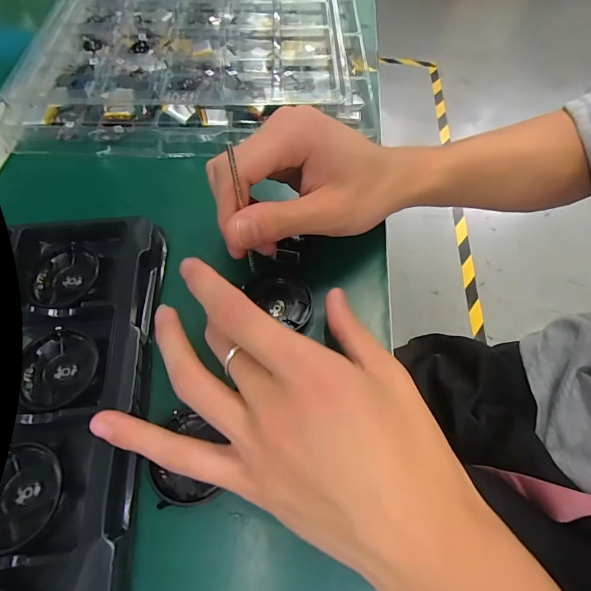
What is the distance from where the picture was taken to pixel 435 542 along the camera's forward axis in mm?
135

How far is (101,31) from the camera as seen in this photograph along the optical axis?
0.351m

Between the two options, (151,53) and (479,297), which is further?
(479,297)

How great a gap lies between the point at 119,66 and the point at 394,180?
0.911 ft

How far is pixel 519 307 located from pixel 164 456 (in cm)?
123.8

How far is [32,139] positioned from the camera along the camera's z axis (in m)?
0.293

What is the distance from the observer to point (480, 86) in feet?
5.643

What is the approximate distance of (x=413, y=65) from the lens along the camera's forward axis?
1.763 meters

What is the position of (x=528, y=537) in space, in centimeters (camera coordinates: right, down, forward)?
(19.5, 20.2, 30.1)

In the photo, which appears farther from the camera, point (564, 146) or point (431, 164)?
point (564, 146)

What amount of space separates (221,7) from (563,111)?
34.6 centimetres

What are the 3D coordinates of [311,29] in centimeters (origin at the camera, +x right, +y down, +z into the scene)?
(1.6, -26.7, 36.1)

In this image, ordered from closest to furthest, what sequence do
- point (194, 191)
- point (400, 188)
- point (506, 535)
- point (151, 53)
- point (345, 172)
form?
point (506, 535), point (345, 172), point (400, 188), point (194, 191), point (151, 53)

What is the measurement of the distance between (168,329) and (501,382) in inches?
12.76

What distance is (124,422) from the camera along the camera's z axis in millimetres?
165

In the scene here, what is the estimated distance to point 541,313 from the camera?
3.734ft

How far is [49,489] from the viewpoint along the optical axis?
174 mm

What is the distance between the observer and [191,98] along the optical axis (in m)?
0.312

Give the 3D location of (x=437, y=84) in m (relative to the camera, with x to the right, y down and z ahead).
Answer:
(0.671, -0.997, 1.700)

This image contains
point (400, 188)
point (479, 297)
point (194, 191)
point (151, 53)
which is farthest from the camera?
point (479, 297)

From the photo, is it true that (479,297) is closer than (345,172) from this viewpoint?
No

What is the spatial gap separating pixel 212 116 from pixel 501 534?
0.328m

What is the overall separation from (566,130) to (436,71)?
1.807m
